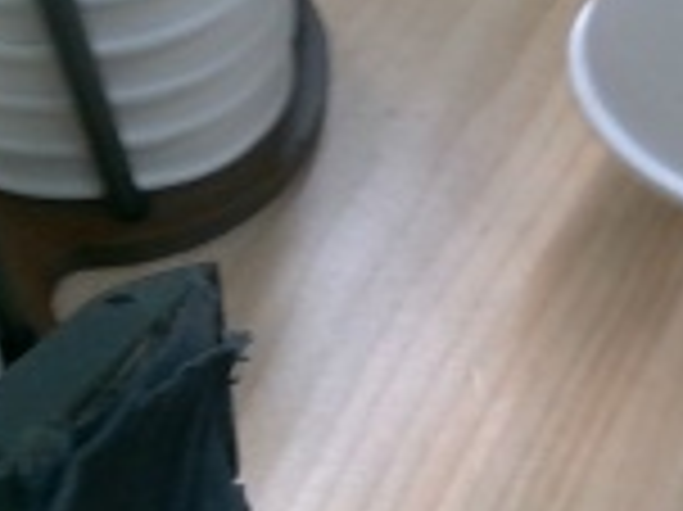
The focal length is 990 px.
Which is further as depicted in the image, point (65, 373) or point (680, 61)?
point (680, 61)

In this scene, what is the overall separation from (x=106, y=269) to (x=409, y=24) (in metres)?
0.106

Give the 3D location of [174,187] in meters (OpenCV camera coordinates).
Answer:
(-0.035, -0.015, 0.227)

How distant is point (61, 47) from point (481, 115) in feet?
0.380

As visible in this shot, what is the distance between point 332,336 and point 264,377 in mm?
17

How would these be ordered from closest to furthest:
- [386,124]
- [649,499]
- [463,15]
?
[649,499] → [386,124] → [463,15]

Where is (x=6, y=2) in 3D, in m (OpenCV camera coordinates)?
(-0.053, -0.041, 0.175)

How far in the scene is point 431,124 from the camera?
256mm

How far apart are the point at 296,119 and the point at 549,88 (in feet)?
0.235

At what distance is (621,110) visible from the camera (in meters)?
0.191

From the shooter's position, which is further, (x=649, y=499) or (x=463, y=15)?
(x=463, y=15)

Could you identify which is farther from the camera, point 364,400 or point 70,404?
point 364,400

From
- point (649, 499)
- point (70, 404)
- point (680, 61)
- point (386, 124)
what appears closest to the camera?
point (70, 404)

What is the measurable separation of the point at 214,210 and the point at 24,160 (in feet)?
0.126

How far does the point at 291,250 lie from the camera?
0.767 ft

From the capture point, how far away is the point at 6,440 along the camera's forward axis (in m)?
0.070

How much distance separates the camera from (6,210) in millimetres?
223

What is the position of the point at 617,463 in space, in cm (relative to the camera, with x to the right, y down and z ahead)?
(6.1, 4.6, 20.8)

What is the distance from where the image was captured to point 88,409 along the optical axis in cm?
7.6

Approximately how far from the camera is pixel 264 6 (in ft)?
0.678

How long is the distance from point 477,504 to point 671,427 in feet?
0.162

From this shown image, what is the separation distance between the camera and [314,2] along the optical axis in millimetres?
275

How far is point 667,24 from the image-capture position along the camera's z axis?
17.3 cm
